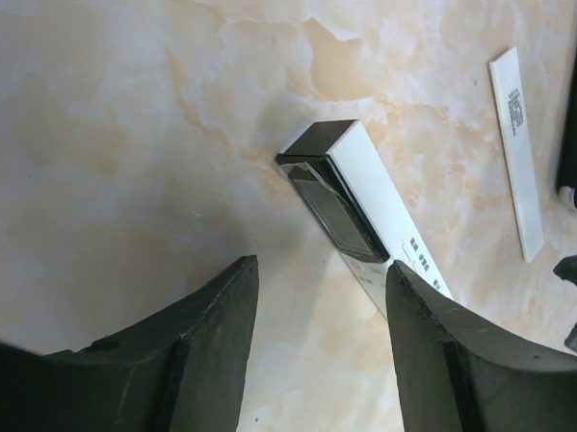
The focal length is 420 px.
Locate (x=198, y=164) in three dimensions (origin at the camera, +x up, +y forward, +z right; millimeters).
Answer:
(17, 139, -29)

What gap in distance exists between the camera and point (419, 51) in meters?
0.197

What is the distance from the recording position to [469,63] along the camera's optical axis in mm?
223

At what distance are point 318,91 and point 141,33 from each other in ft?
0.224

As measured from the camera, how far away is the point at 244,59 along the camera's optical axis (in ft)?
0.471

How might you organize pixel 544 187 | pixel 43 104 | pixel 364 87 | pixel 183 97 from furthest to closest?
pixel 544 187 → pixel 364 87 → pixel 183 97 → pixel 43 104

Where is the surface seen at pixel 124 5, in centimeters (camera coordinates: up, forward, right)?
(5.9, 12.0, -4.6)

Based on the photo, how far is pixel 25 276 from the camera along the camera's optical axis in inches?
4.51

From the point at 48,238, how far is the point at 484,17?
0.237 meters

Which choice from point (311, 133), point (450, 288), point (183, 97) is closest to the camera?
point (183, 97)

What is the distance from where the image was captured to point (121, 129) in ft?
0.406

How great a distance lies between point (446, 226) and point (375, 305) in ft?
0.216

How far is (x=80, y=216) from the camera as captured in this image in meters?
0.121

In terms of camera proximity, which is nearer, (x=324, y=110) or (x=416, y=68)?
(x=324, y=110)

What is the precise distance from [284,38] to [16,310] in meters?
0.120

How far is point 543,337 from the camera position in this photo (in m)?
0.338

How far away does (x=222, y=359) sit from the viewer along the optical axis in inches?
3.94

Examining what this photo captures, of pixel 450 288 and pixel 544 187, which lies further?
pixel 544 187

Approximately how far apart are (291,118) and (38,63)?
0.265ft

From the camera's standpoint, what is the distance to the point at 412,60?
195 mm

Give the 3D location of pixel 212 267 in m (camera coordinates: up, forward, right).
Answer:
(-0.018, 0.147, -0.026)

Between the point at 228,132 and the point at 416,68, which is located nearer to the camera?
the point at 228,132

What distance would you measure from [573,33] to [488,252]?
19.0 cm
